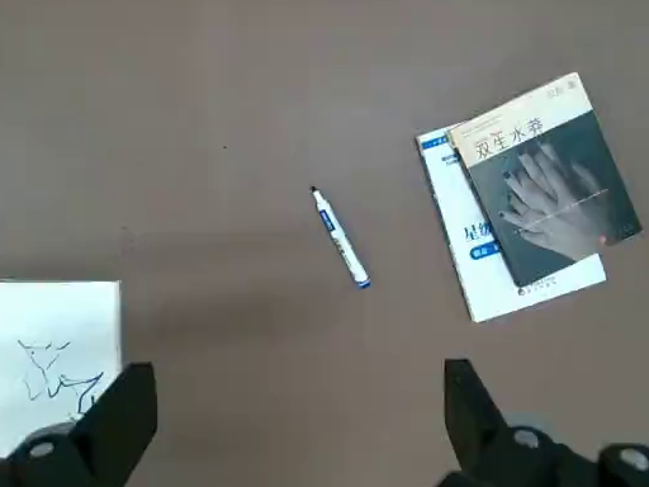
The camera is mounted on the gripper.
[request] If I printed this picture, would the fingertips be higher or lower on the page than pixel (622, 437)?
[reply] In the picture, the fingertips appear higher than pixel (622, 437).
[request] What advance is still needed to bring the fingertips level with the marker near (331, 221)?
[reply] About 43.2 cm, forward only.
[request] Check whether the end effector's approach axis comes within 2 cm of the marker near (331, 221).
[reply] no
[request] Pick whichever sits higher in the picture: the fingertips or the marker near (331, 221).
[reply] In the picture, the marker near (331, 221) appears higher than the fingertips.
